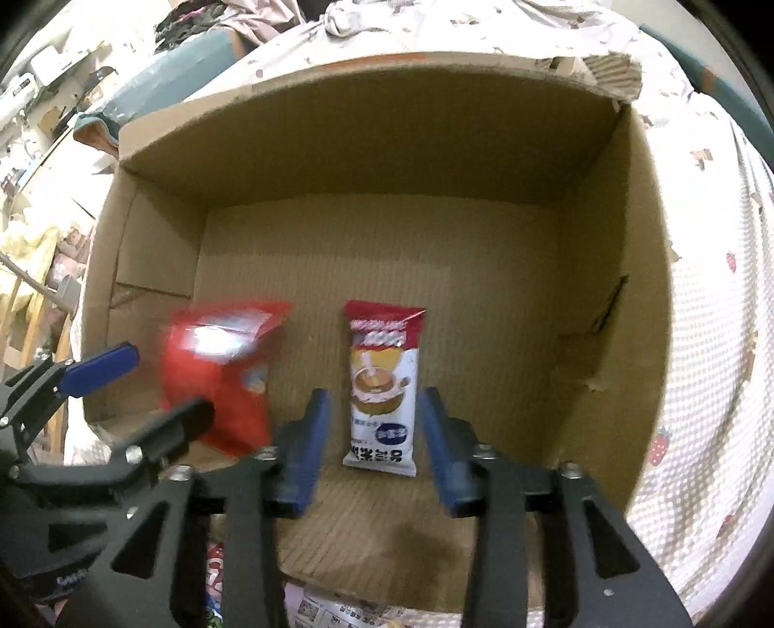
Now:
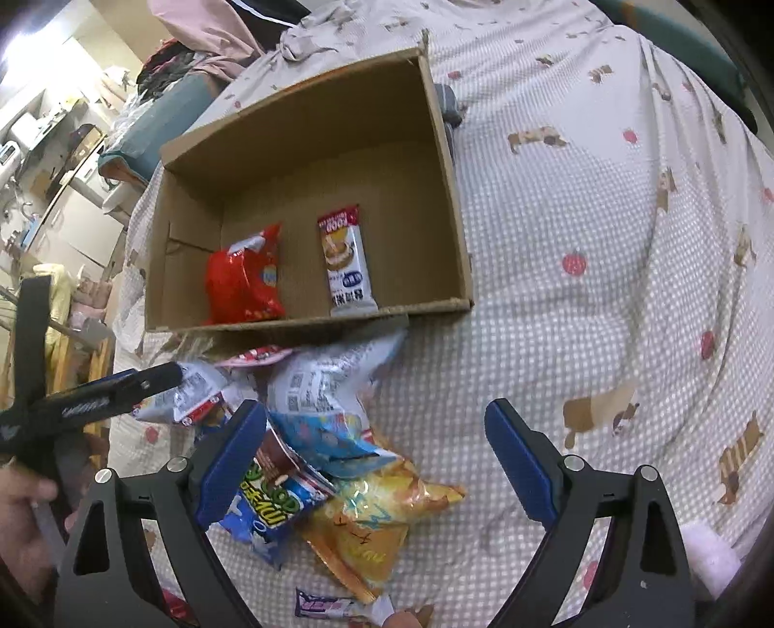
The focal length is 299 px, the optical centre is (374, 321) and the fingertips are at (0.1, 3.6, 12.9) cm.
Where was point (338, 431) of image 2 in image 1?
out of view
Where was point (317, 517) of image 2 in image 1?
out of view
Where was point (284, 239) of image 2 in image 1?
[289, 320]
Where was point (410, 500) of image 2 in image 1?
out of view
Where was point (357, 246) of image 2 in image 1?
[410, 384]
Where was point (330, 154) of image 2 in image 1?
[384, 190]
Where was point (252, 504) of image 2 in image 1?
out of view
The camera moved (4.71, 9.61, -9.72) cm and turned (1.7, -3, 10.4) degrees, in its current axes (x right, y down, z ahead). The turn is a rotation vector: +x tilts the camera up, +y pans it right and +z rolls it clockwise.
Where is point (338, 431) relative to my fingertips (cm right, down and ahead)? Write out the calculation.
In image 1: out of view, so can't triangulate
Depth ≈ 15.5 cm
Right of the camera ≈ -2.0 cm
Down from the camera ≈ 6.1 cm
From the fingertips = (right, down, depth) − fingertips = (-2.0, 6.1, 15.5) − (0.1, 3.6, 12.9) = (-2.1, 2.5, 2.6) cm
Is that point where the fingertips would close? no
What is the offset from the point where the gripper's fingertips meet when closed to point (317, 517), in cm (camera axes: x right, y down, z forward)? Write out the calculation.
In image 1: out of view, so can't triangulate
Depth ≈ 16.0 cm
Right of the camera ≈ -3.7 cm
Down from the camera ≈ 12.7 cm
From the fingertips = (right, down, depth) − fingertips = (-3.7, 12.7, 16.0) − (0.1, 3.6, 12.9) = (-3.8, 9.1, 3.1) cm
Is that point where the fingertips would close? no
